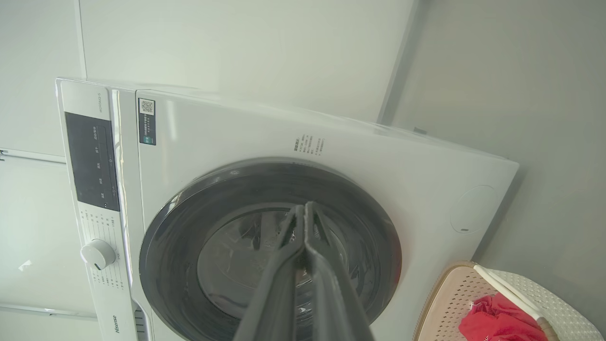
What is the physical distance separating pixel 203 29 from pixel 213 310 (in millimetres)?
787

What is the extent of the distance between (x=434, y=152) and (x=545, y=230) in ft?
0.793

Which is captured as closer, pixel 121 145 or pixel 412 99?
pixel 121 145

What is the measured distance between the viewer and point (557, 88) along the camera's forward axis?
0.398 meters

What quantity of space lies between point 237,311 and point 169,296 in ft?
0.461

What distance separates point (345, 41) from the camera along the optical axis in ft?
2.661

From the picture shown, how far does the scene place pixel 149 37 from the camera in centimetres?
73.3

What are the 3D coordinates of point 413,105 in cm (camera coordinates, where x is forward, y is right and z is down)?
(81.9, 38.0, -22.3)

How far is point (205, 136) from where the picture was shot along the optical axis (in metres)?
0.341

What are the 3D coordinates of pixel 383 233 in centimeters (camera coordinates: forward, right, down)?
(38.9, 13.7, 10.7)

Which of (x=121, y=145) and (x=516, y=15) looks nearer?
(x=121, y=145)

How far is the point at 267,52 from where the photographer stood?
2.592ft

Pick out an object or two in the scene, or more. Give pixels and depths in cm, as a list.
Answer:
- basket (446, 304): 44.7 cm

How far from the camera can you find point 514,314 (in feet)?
1.219

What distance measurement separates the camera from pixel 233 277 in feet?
1.597

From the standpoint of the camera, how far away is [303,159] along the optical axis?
0.366 metres

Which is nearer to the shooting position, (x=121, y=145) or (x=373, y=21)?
(x=121, y=145)

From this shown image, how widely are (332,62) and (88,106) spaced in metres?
0.698
